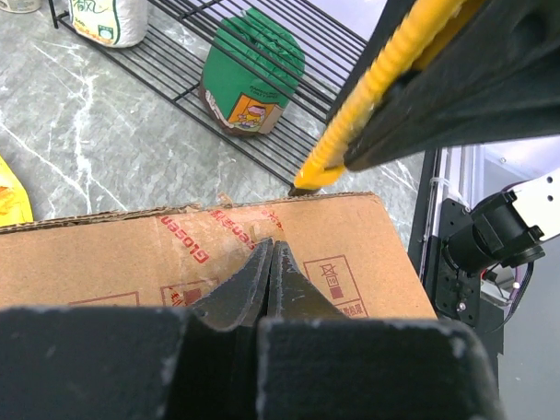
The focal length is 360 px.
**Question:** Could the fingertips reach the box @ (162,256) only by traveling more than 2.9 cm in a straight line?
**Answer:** Yes.

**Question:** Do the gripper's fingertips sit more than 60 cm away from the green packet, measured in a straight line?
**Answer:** No.

